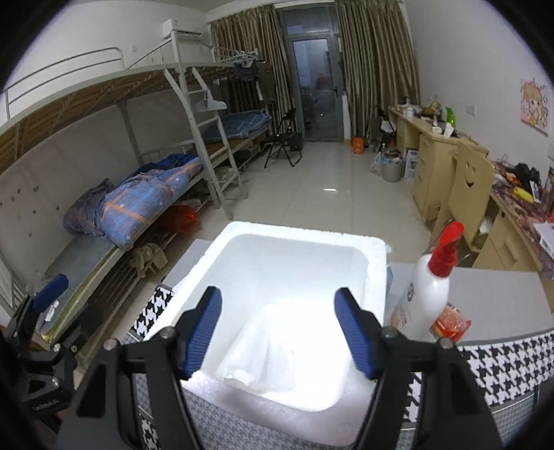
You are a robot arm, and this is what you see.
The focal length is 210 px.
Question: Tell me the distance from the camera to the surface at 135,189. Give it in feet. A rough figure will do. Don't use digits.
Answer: Four feet

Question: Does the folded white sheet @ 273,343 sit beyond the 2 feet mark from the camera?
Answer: No

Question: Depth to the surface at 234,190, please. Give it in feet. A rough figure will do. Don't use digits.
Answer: Eight feet

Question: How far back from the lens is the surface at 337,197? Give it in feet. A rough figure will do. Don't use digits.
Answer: Six feet

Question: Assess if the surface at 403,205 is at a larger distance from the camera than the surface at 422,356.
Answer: Yes

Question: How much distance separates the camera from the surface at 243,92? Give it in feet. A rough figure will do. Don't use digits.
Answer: Ten feet

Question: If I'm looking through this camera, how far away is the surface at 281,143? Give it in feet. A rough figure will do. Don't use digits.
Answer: Nine feet

